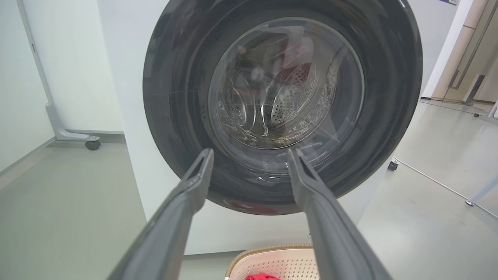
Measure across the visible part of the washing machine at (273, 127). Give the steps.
Actual span ≈ 53.8 cm
Edge pixels: (124, 127), (407, 127)
Span in pixels = 407 − 124 = 283 px
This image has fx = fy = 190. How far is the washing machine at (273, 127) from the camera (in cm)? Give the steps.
Depth = focal length × actual span ÷ span in pixels = 190 × 53.8 ÷ 283 = 36.1 cm
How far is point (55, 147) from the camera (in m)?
1.011
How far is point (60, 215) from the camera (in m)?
0.636
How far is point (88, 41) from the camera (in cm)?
79.7
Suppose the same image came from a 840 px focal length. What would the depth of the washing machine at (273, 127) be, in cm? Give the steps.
Depth = focal length × actual span ÷ span in pixels = 840 × 53.8 ÷ 283 = 159.7 cm
